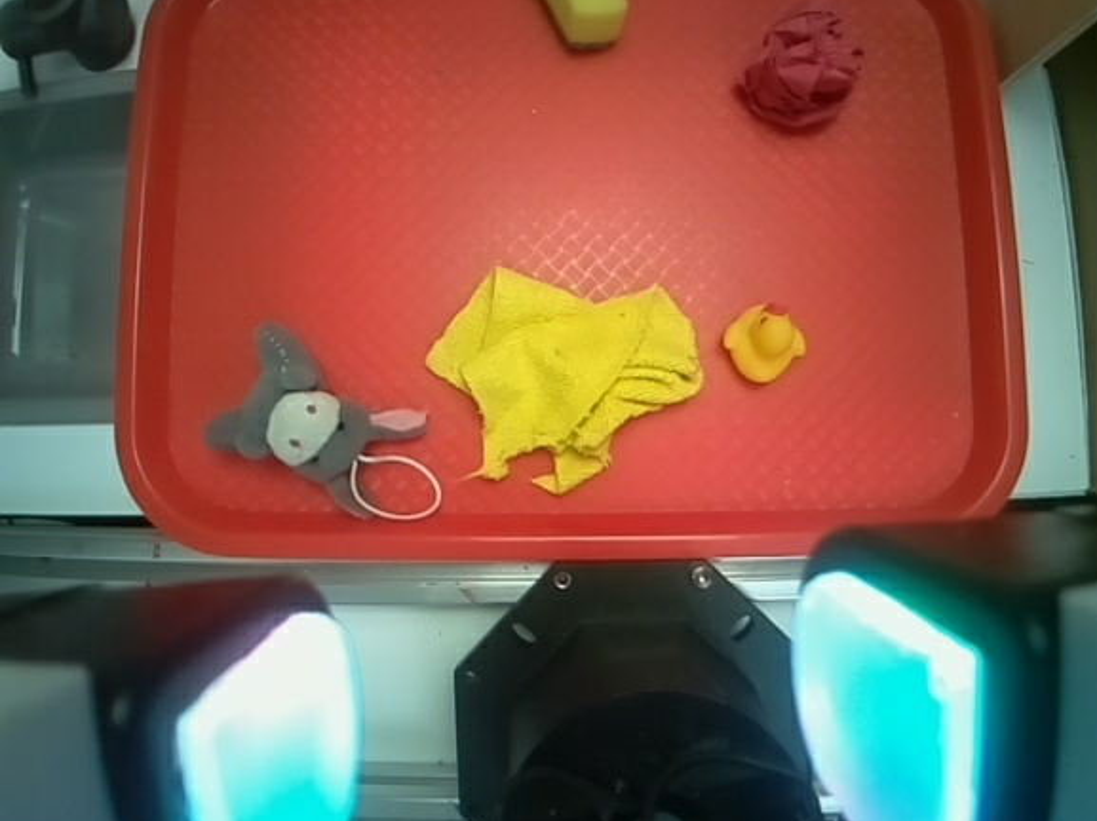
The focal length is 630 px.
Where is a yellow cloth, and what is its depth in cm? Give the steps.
Location: (565, 371)
Edges: (484, 422), (652, 285)
Apparent span = sqrt((652 - 484)**2 + (422 - 285)**2) = 217 px
True span ~ 9.4 cm
Depth = focal length * true span / apparent span = 630 * 9.4 / 217 = 27.3 cm
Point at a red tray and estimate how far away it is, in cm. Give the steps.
Location: (172, 164)
Edges: (124, 248), (1014, 248)
Apparent span = 1014 - 124 = 890 px
True span ~ 41.2 cm
Depth = focal length * true span / apparent span = 630 * 41.2 / 890 = 29.2 cm
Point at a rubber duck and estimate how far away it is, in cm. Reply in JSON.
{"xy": [763, 341], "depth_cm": 26.5}
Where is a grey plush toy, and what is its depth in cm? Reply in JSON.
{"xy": [295, 422], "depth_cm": 23.9}
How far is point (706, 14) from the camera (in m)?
0.30
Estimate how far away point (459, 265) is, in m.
0.29
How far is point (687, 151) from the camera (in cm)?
29.5
